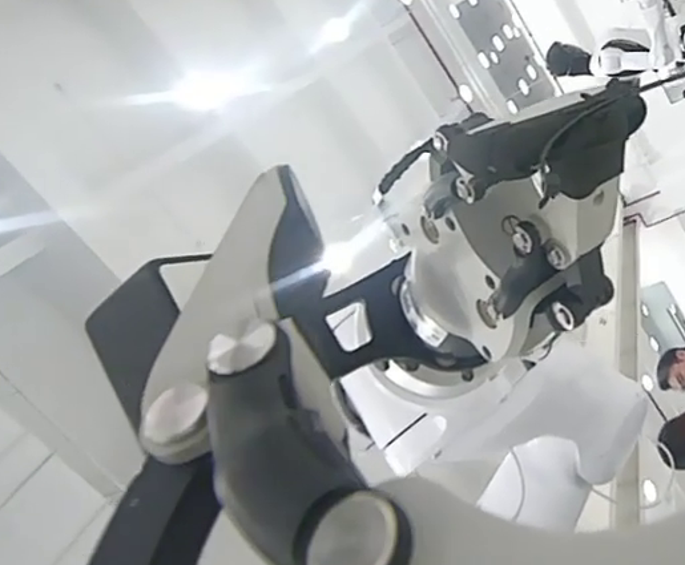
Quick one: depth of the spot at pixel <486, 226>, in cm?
20.2 cm.
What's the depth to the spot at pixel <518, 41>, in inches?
228.7 in.
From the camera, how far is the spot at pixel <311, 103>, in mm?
6092 mm.
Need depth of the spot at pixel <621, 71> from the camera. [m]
2.596 m.
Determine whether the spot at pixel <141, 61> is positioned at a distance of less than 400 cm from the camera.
Nope.
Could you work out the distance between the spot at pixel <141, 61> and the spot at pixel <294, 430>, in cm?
615.5 cm.
